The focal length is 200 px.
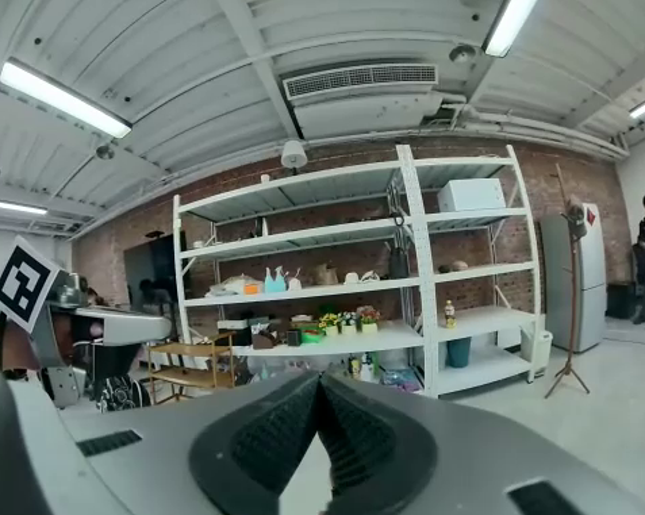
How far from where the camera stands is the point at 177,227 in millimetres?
1607

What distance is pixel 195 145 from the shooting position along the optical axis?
7.055 feet

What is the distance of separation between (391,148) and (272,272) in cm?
185.2

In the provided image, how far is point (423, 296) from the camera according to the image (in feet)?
4.207

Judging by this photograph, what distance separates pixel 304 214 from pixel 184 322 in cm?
154.6

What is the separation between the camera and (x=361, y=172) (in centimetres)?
141.6

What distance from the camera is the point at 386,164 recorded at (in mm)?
1373

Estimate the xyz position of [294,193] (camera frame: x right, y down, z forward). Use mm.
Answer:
(-250, -565, 1773)

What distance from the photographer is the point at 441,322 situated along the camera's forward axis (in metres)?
1.516

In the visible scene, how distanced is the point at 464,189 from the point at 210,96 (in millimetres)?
2345

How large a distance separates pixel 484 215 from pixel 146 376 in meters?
4.195

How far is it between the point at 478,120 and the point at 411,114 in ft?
2.486

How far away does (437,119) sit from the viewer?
1.855 m

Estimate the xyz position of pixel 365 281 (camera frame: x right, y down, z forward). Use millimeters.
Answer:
(298, 166, 1377)

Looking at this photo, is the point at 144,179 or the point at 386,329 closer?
the point at 386,329

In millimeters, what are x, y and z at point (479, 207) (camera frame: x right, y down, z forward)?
(1172, -395, 1306)

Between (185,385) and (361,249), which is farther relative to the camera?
(361,249)

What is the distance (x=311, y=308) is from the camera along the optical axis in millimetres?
2046

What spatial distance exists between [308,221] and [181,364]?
2213mm

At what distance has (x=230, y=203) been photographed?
5.677 feet

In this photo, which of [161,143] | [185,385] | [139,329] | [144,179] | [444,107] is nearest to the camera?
[139,329]

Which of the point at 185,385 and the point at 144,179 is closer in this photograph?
the point at 185,385

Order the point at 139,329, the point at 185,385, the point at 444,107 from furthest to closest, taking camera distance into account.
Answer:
the point at 444,107 > the point at 185,385 > the point at 139,329
